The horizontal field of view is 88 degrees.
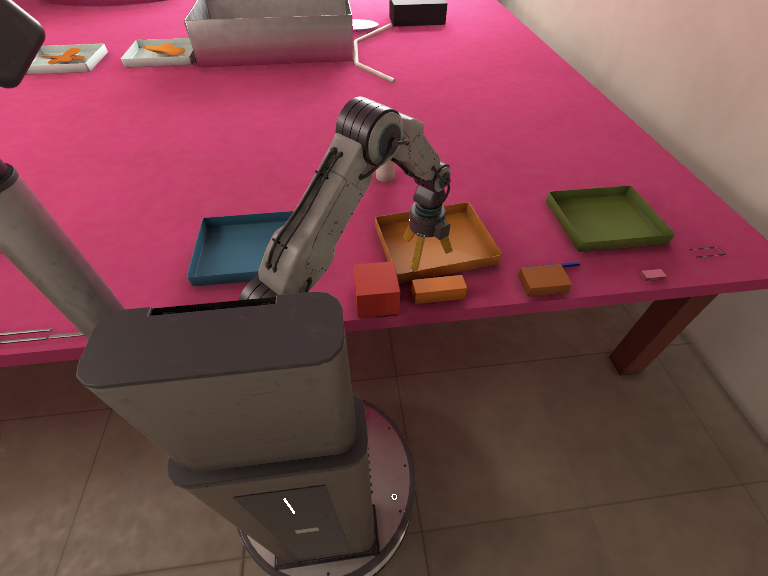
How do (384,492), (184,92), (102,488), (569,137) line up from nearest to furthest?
1. (384,492)
2. (102,488)
3. (569,137)
4. (184,92)

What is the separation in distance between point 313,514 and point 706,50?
2240mm

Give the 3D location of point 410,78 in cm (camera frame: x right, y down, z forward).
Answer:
(13.8, -109.0, 206.6)

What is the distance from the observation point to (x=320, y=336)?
382 mm

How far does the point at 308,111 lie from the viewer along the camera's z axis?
5.968 ft

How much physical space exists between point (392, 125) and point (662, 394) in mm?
1754

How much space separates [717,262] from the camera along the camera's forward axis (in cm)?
118.4

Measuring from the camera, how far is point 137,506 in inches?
55.70

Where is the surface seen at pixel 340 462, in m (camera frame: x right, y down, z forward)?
(-0.059, 0.238, 0.541)

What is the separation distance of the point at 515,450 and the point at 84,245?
1658 millimetres

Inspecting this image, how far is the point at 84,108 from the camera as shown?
183.4cm

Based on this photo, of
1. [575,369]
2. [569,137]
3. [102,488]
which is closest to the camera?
[102,488]

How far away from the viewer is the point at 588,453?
153.9 cm

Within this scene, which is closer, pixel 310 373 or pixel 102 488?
pixel 310 373

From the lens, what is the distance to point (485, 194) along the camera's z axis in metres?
1.404

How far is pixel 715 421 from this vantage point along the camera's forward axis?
1.624 meters

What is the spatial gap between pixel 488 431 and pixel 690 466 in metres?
0.756

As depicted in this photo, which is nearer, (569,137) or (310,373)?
(310,373)

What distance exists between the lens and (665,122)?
6.226ft

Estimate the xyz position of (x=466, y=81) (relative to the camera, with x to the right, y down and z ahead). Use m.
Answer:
(0.424, -1.062, 2.043)

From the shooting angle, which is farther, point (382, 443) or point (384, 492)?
point (382, 443)

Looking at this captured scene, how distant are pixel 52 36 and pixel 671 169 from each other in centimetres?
349.0

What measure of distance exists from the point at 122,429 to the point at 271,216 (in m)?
1.102
